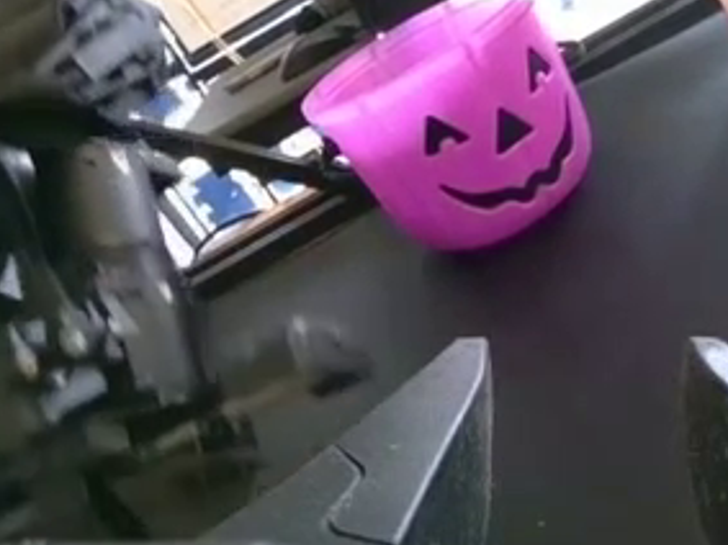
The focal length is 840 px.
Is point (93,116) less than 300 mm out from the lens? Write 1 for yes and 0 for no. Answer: 0
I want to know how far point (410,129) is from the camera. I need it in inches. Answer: 19.2
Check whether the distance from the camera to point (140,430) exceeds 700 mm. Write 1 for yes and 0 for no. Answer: 0
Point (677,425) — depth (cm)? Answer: 31.5
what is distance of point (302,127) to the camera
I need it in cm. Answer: 116.7
